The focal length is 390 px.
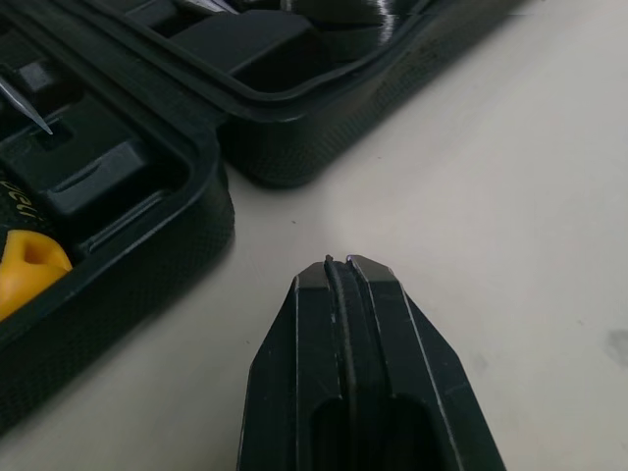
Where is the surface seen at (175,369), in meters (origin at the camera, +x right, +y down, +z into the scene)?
(-0.032, 0.031, 0.090)

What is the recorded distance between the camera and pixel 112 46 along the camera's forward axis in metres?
0.12

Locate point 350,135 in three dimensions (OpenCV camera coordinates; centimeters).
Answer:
(1.1, -3.0, 11.3)

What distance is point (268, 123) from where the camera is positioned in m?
0.09

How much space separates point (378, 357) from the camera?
0.06 m

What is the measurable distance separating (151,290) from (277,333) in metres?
0.04

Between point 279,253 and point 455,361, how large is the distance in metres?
0.06

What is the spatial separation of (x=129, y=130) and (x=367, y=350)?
0.08m

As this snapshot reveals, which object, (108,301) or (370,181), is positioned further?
(370,181)

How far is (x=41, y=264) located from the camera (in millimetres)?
79

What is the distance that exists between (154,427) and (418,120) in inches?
4.61

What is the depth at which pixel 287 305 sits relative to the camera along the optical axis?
73mm

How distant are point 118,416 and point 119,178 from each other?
0.182ft

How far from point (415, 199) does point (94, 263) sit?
0.276ft

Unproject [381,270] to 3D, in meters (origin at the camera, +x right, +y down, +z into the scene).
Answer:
(0.014, 0.007, 0.080)

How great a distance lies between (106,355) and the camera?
0.09 meters

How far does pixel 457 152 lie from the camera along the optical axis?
0.12 metres

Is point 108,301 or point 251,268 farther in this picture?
point 251,268

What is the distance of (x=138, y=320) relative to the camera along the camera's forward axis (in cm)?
9.2

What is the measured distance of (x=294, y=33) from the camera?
112 millimetres

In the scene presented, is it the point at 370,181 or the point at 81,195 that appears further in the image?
the point at 370,181
